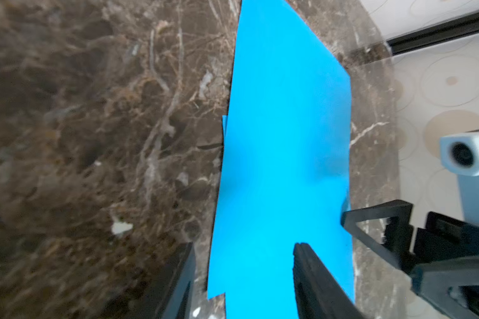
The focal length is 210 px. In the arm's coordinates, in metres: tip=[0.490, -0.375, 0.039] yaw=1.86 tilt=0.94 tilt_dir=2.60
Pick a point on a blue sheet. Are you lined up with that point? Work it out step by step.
Blue sheet: at (286, 155)
Going straight down, the gripper lands at: (213, 240)
Offset right in the image ≈ 0.067 m
Offset up in the image ≈ 0.042 m
Image right, in the arm's axes = (cos(yaw), sin(yaw)) = (cos(1.86), sin(1.86)) = (-0.285, 0.958)
Image up, in the arm's axes = (-sin(yaw), cos(yaw)) = (-0.958, -0.285)
Move = offset right × image right + offset up × image up = 0.067 × (-0.285, 0.958) + 0.042 × (-0.958, -0.285) = (-0.059, 0.052) m
Goal = tip + move = (0.490, -0.375) + (-0.059, 0.052) = (0.431, -0.323) m
Length of the move = √((-0.059)² + 0.052²) = 0.079 m
Lined up (within 0.02 m)? 0.079 ≥ 0.02, so no
